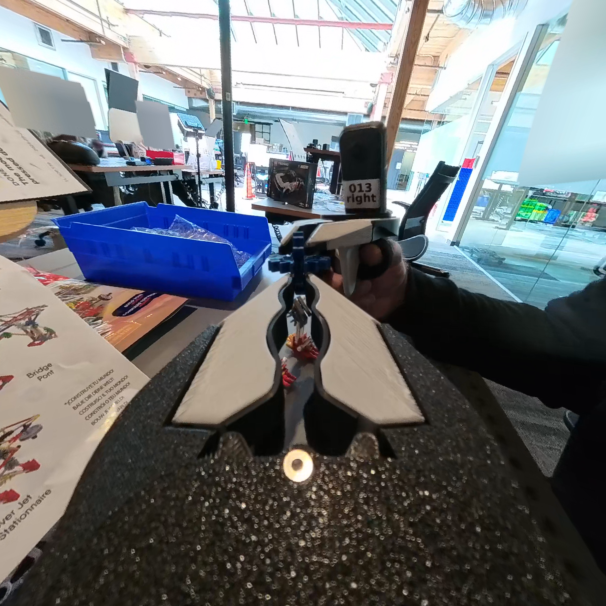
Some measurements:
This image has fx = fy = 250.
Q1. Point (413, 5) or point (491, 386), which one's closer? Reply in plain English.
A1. The closer one is point (491, 386).

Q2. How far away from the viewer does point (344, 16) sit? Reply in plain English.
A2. Looks like 4.39 metres.

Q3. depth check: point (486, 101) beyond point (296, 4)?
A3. No

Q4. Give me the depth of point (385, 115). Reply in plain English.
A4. Around 4.98 metres.

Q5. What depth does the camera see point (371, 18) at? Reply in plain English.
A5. I'd say 4.26 metres.

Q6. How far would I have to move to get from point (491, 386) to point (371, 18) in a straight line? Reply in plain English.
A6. Somewhere around 5.97 metres.

